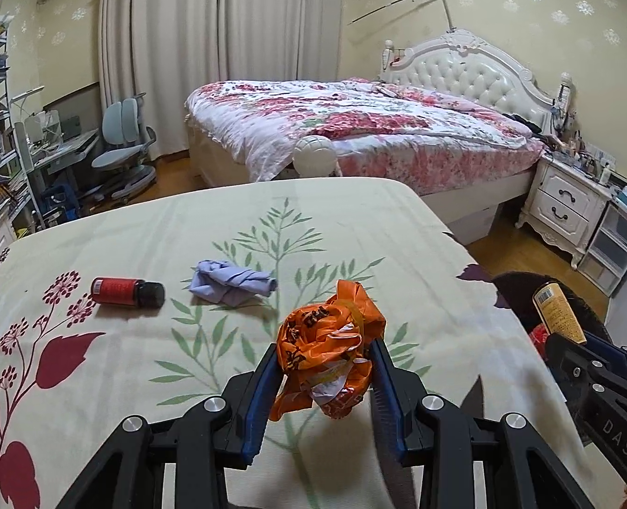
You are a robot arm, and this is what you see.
### Range to the point at x=241, y=497, in centimetres? Leave out the unit.
10.1

### Camera-to-point at x=459, y=177 range, in centimetres? Leave out the unit.
93.6

### How do the point at x=261, y=101 and the point at x=133, y=303 compare, which is closer to the camera?
point at x=133, y=303

### How far are the point at x=159, y=296 and the point at x=129, y=273 from each other, in centimetres? Leave out the unit.
7.0

### Give the depth of the point at x=159, y=296 relative to the camera. Report lengths in centimetres. Leave out the unit.
20.1

### Estimate depth: the point at x=195, y=202. Report lengths in centimetres. Leave out the unit.
34.7

